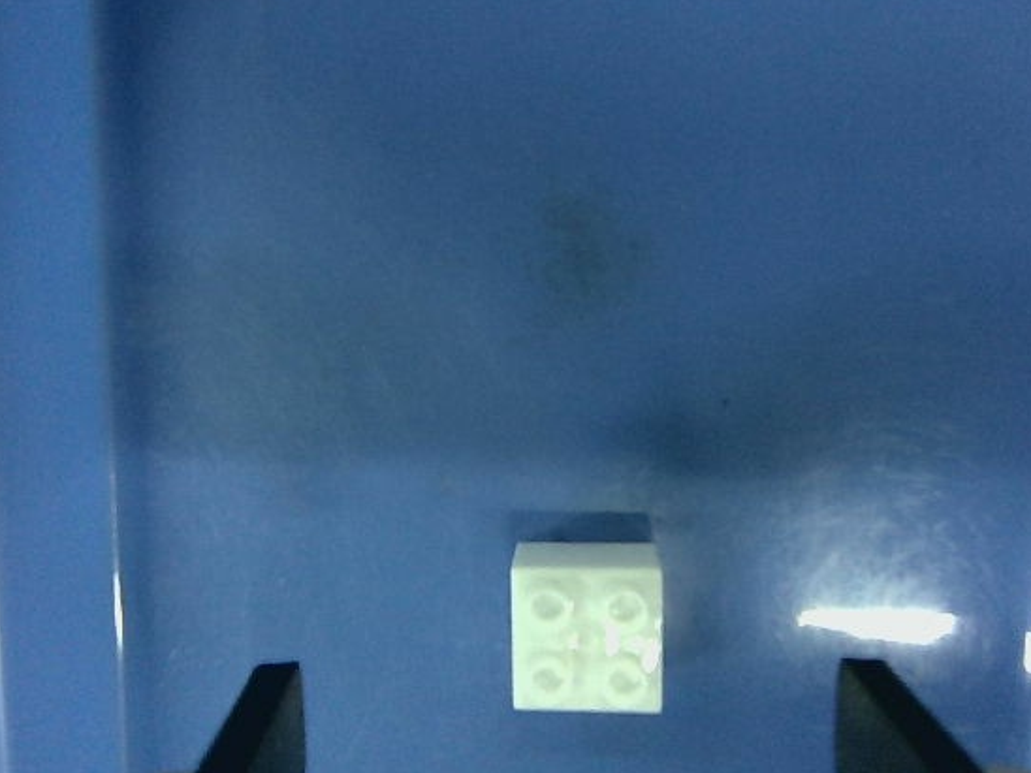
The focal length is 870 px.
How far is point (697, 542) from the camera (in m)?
0.220
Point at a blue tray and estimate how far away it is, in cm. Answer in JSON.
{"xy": [377, 247], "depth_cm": 21.8}
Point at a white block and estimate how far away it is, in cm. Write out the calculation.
Pixel: (586, 599)
Opposite edges: (586, 544), (586, 709)
Apparent size = 709 − 544 = 165 px
Actual size ≈ 3.7 cm
Distance = focal length × actual size / apparent size = 870 × 3.7 / 165 = 19.5 cm
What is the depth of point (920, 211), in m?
0.206
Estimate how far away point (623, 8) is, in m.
0.207
